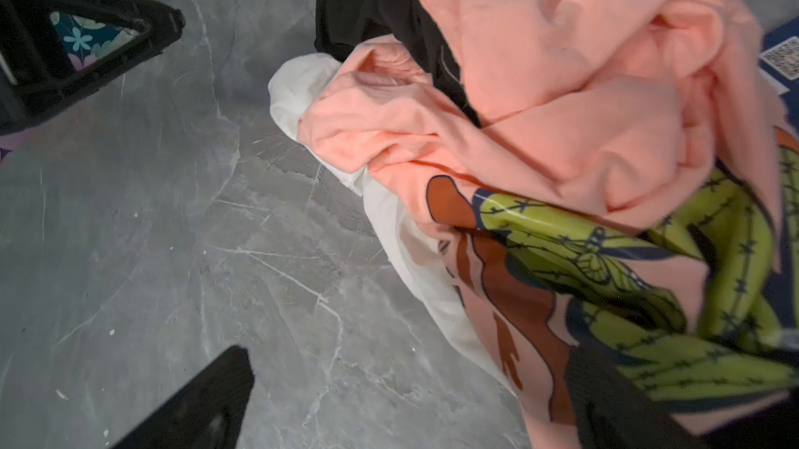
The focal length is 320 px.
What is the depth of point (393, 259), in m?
0.21
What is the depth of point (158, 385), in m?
0.24
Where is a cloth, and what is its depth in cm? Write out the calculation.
Pixel: (617, 223)
Endpoints: (455, 276), (757, 54)
Apparent size = sqrt((757 - 455)^2 + (276 - 54)^2) = 375 px
Actual size: about 15.8 cm
Distance from the camera = focal length * actual size / apparent size = 320 * 15.8 / 375 = 13.5 cm
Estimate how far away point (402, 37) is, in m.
0.19
